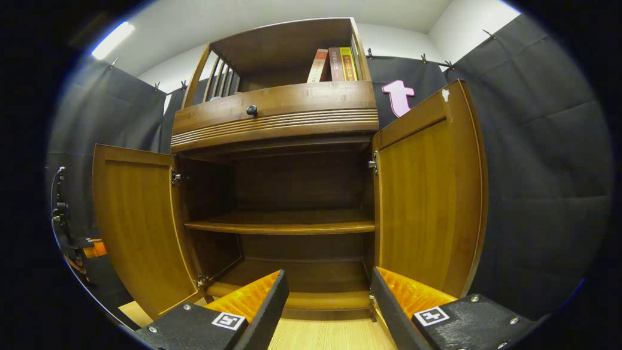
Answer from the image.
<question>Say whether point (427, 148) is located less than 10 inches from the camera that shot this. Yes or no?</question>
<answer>Yes.</answer>
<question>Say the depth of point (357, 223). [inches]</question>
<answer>17.9 inches.</answer>
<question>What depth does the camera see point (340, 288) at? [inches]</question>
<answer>21.1 inches.</answer>
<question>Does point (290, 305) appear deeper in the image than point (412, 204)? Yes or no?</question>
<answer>Yes.</answer>
